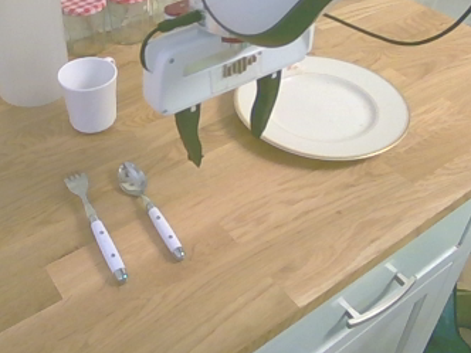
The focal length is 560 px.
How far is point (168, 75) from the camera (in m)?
0.526
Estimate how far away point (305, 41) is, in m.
0.604
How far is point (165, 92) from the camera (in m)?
0.535
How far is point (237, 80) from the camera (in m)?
0.580
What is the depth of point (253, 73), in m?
0.587
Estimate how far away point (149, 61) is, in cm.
52.4
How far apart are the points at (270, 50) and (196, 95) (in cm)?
9.4
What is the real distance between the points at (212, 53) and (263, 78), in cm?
9.7
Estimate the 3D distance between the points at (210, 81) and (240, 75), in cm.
3.8
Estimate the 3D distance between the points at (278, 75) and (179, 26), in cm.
15.7
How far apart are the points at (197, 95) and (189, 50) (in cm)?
5.7
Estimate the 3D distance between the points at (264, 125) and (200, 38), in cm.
17.5
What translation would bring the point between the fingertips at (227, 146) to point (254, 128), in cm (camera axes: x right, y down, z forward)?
3.3, -2.1, 1.0
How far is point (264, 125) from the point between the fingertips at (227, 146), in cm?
5.0
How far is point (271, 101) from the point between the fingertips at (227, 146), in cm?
7.5
